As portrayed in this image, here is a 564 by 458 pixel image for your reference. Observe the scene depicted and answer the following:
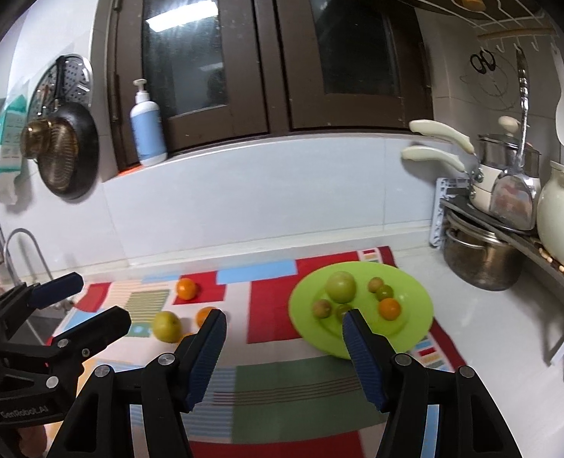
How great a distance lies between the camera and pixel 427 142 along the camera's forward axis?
408 millimetres

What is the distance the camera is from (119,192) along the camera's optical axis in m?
0.407

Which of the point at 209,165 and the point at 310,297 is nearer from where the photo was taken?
the point at 310,297

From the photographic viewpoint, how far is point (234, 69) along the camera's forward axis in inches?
15.68

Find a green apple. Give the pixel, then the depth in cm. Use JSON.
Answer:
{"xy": [341, 285], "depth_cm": 33.8}

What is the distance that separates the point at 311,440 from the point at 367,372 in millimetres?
176

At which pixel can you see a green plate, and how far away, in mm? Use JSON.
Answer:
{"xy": [415, 292], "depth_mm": 325}

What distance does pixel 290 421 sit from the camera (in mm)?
185

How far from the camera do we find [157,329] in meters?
0.290

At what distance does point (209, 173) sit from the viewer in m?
0.413

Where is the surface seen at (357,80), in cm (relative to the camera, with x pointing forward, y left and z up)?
(42.1, -16.1, 32.7)

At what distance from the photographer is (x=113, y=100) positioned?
0.375 m

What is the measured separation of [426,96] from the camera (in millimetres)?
426

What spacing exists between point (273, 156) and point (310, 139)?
73mm

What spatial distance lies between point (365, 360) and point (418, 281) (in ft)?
1.229

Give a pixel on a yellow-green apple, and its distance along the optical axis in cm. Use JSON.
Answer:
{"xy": [167, 326], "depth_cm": 29.2}

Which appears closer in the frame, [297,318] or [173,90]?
[297,318]

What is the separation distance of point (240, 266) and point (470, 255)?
17.63 inches

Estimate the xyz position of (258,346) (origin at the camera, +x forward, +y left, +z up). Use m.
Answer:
(0.293, 0.032, -0.160)

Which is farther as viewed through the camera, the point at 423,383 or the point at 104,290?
the point at 104,290
